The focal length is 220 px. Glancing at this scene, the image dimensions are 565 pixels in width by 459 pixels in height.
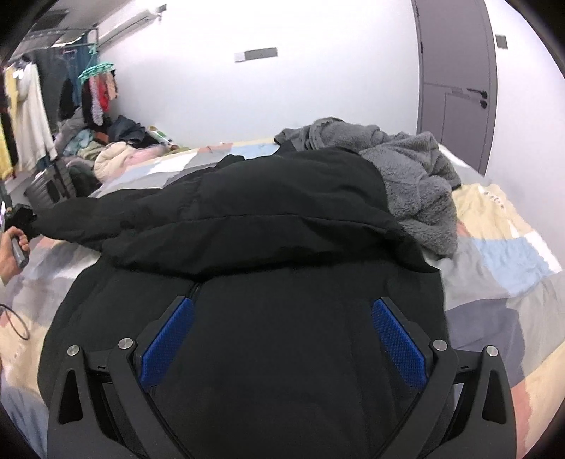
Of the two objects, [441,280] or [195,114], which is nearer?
[441,280]

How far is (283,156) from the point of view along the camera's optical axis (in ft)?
0.877

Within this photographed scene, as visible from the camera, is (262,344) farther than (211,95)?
No

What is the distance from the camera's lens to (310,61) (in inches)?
49.62

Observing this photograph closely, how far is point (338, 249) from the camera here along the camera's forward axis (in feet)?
0.750

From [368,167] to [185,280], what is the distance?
10.50 inches

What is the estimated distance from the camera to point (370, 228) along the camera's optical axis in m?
0.210

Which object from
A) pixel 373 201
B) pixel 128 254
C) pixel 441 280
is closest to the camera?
pixel 441 280

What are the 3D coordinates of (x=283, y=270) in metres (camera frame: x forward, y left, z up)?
(0.238, -0.002, -0.038)

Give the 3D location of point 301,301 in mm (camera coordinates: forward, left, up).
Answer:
(203, -19, -64)

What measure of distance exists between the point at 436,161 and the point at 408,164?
7.13 inches

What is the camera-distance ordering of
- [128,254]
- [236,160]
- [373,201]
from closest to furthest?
[373,201] → [128,254] → [236,160]

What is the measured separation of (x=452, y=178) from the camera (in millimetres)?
441

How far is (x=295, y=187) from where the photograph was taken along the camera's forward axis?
8.92 inches

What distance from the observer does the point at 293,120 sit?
1600 mm

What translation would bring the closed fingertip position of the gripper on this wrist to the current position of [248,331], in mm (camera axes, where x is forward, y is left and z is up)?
(51, 31, -49)

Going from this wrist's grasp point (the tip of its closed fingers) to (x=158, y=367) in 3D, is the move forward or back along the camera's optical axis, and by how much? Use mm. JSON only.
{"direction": "back", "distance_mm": 65}

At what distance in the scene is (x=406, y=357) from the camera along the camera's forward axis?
0.066 metres

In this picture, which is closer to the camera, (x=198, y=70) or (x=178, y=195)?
(x=178, y=195)

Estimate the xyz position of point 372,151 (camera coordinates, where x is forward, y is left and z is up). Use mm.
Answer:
(420, -200, 184)

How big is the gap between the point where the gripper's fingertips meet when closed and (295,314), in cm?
7.4

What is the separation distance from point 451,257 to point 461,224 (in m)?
0.123

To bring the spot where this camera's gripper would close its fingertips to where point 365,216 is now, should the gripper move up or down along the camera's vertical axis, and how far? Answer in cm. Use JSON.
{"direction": "up", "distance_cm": 5.7}

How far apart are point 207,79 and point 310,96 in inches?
33.91

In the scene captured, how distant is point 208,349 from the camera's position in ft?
0.541

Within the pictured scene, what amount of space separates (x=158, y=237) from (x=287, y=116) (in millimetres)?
1656

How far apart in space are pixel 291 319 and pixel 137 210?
29.5cm
